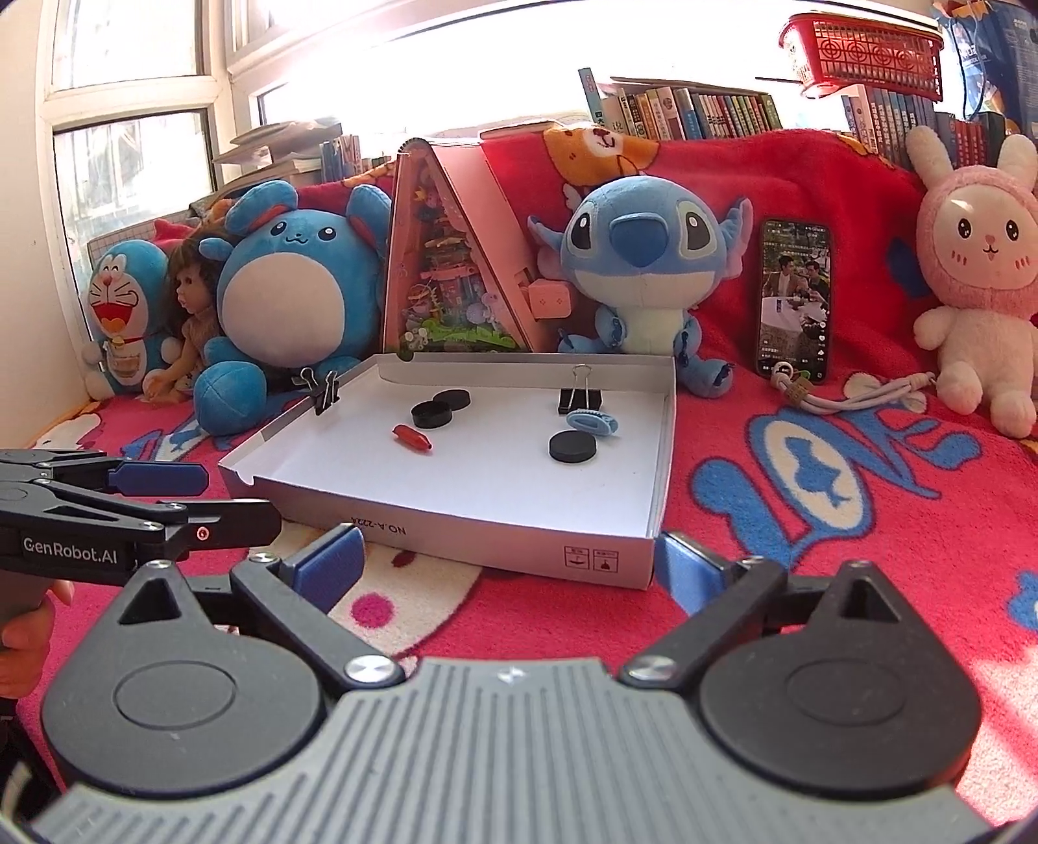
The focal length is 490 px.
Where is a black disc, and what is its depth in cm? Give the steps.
Location: (571, 446)
Endpoints: (549, 446), (596, 446)
Span in pixels = 596 - 549 = 47 px
Physical span ≈ 3.3 cm
Distance from the camera = focal length · physical span / span in pixels = 490 · 3.3 / 47 = 34.4 cm
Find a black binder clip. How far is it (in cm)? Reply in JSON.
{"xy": [325, 394], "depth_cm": 41.2}
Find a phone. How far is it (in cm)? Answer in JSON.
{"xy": [795, 309], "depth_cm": 40.9}
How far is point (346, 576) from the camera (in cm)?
11.1
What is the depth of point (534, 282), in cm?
46.5
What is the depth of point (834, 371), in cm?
39.9
